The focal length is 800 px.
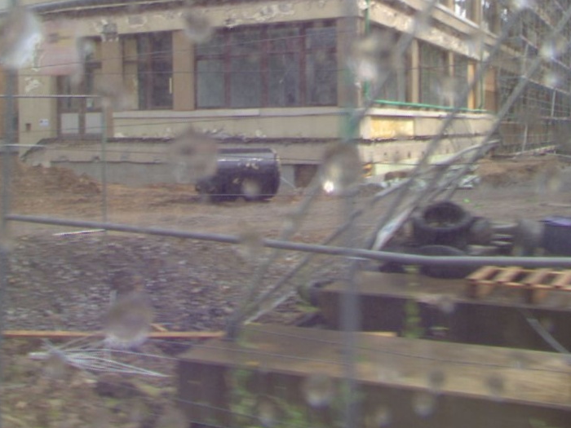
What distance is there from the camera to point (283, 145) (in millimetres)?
24904

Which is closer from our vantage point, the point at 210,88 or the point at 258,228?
the point at 258,228

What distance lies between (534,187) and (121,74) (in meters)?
14.0

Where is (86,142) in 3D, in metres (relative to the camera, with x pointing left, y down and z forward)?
(7.14, -2.48, 28.25)

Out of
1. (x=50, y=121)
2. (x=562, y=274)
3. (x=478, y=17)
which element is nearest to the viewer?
(x=562, y=274)

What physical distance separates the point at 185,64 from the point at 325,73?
11.7 m

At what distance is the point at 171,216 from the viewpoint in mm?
15430

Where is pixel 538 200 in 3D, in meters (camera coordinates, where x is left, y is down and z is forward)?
(-5.84, -0.35, 18.85)

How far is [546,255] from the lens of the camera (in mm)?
7153

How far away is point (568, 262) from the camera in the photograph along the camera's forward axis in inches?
281

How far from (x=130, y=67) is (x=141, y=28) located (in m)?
1.46

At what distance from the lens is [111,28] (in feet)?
89.0

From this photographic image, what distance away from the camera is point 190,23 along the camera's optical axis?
25.7 meters

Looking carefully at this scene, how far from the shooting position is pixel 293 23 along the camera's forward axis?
24280 millimetres

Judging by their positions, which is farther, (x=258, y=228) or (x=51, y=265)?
(x=258, y=228)

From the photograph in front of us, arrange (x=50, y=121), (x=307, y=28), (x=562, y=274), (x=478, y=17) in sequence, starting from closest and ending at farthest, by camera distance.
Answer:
(x=562, y=274), (x=307, y=28), (x=50, y=121), (x=478, y=17)

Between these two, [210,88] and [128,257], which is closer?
[128,257]

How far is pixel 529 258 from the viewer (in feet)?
19.5

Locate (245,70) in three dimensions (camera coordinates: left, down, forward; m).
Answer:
(1.53, -5.24, 30.06)

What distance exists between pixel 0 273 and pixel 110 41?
21.4 metres

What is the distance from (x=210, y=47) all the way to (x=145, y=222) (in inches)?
570

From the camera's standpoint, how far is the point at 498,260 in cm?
631

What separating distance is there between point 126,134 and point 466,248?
22093 mm
